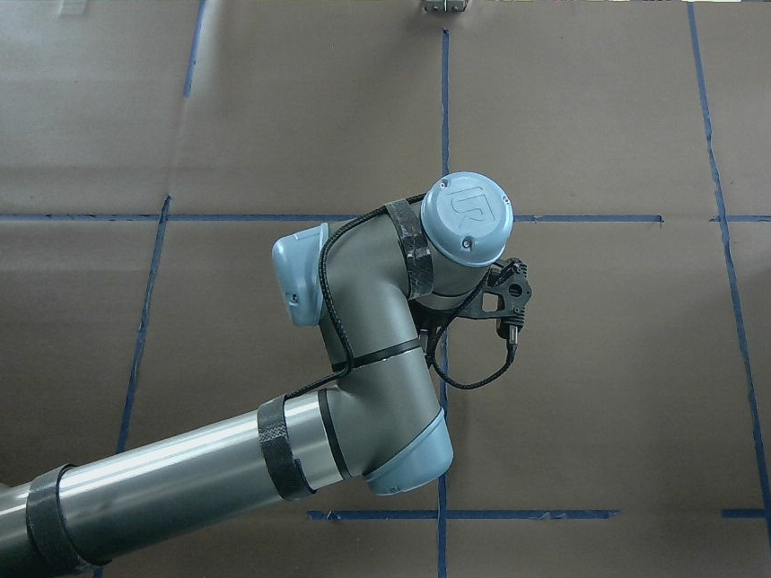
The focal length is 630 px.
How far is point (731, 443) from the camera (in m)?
0.789
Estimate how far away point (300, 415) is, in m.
0.482
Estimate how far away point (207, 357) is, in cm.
82.5
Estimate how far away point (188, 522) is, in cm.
46.8
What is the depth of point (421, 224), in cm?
50.8
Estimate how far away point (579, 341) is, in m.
0.837
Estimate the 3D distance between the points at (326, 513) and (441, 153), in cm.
52.2
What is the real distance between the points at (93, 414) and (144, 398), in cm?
6.4
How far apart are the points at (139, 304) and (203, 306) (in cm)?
8.6
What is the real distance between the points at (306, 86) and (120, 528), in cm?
71.9
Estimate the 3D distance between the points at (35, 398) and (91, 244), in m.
0.221
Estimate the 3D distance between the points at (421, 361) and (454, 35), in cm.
69.5
